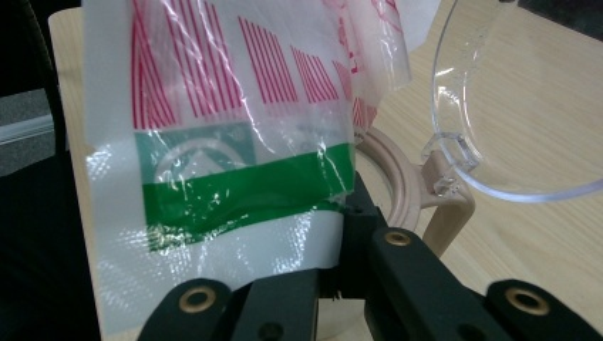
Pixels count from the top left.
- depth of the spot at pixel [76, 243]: 28.3 centimeters
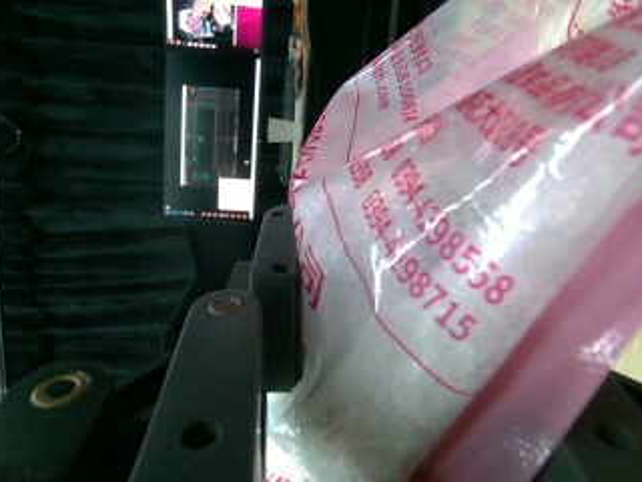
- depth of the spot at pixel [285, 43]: 185.4 centimeters
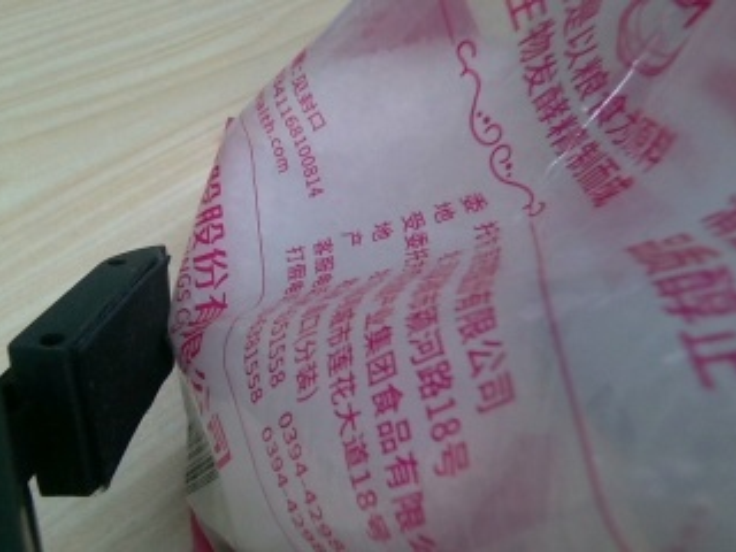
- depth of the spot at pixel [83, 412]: 6.7 centimeters
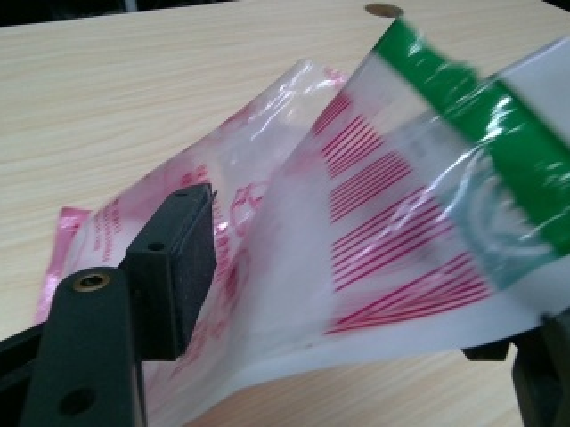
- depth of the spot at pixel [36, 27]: 40.0 centimeters
